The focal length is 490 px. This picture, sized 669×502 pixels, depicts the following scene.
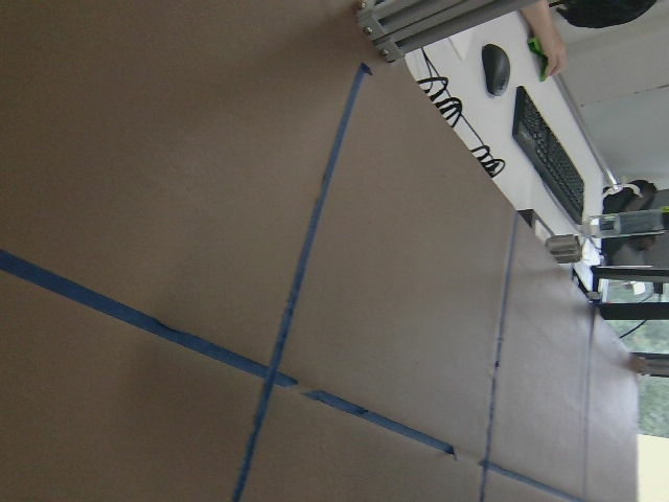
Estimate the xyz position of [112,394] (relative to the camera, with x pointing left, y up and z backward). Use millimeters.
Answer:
(143, -91, -313)

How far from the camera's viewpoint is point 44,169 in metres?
0.294

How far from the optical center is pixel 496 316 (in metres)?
0.724

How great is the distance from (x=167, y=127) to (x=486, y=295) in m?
0.514

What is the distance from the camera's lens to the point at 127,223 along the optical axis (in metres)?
0.328

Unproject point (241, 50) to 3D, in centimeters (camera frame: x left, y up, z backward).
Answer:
(7.9, 17.2, -41.1)

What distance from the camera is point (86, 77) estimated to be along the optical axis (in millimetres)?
316

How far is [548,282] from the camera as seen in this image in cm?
89.1

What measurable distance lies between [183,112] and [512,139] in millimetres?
885

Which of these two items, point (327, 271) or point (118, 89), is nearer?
point (118, 89)

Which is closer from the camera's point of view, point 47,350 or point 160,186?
point 47,350

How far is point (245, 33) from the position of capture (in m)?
0.415

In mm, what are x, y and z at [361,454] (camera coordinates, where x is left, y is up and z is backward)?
(-26, -198, -480)

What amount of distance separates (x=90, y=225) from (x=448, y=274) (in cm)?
44.5

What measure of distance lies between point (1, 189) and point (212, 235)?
14.0 cm

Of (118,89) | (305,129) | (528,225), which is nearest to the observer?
(118,89)

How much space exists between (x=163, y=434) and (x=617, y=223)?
1421 millimetres

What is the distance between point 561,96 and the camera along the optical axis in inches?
54.48

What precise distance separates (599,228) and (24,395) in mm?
1482

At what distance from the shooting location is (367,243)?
515mm

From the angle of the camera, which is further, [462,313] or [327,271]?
[462,313]

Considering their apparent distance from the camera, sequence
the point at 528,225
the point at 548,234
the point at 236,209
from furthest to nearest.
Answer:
1. the point at 548,234
2. the point at 528,225
3. the point at 236,209

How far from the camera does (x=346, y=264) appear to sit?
487mm
